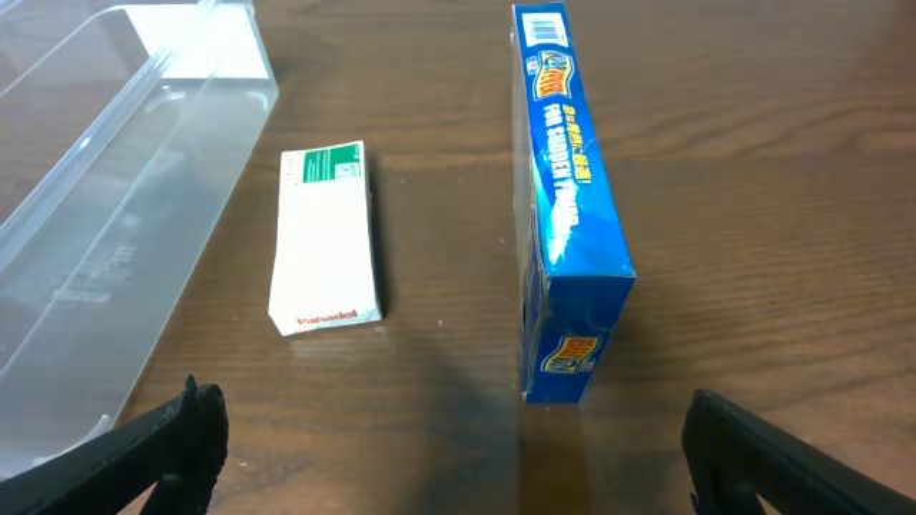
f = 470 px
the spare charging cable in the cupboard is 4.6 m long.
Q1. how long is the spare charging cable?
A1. 4.6 m

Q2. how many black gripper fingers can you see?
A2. two

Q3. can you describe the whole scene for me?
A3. a small white panadol box with a green patch and a taller blue box with yellow and white lettering are on a brown wood-grain surface. a clear container sits along the left side. two black gripper fingers reach in from the bottom corners.

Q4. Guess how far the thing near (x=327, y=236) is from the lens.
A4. 0.244 m

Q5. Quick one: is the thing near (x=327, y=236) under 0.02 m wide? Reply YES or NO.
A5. NO

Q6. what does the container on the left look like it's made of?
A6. it looks like it's made of clear plastic.

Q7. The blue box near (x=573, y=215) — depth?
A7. 0.140 m

